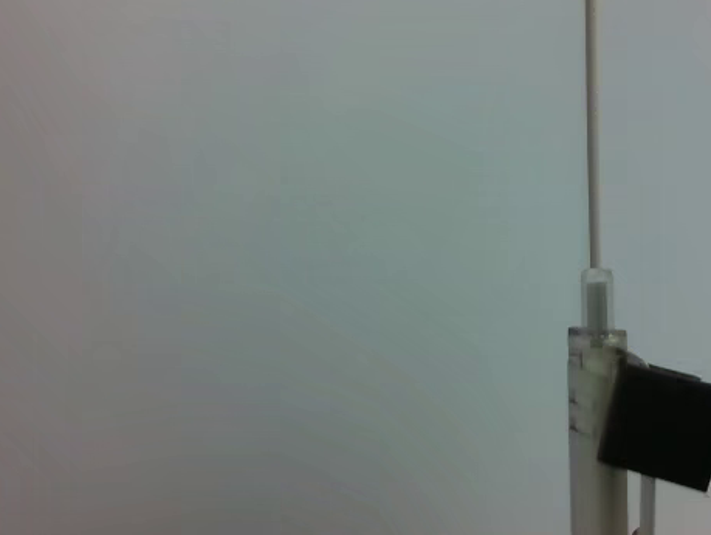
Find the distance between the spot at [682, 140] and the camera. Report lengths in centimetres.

52.7 cm

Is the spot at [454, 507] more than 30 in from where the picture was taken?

Nope

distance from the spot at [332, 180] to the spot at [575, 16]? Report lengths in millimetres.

174 mm

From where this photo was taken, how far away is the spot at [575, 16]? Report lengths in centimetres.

50.3 cm

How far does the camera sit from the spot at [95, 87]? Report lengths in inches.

15.5 in

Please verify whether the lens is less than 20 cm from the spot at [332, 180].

Nope

